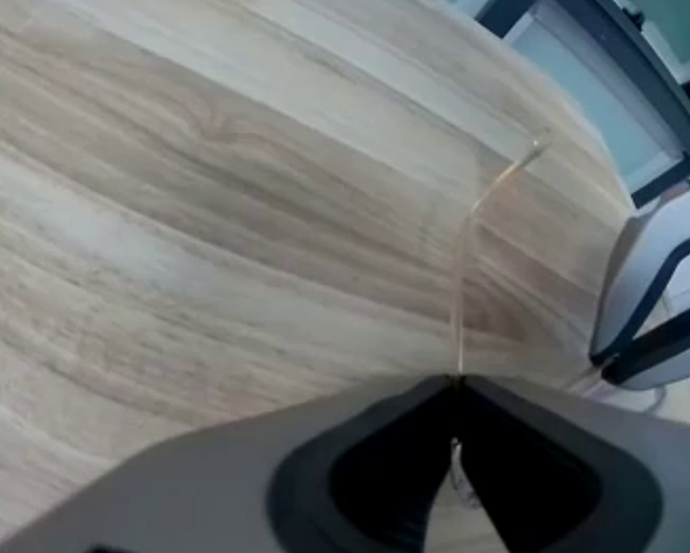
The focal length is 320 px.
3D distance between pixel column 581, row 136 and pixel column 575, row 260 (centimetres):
28.9
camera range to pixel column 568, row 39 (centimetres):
52.0
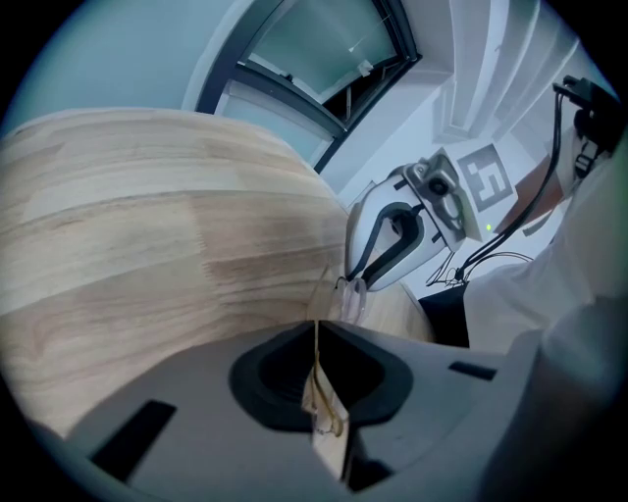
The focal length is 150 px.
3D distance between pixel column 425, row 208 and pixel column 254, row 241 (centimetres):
16.9
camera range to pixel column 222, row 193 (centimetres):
14.2
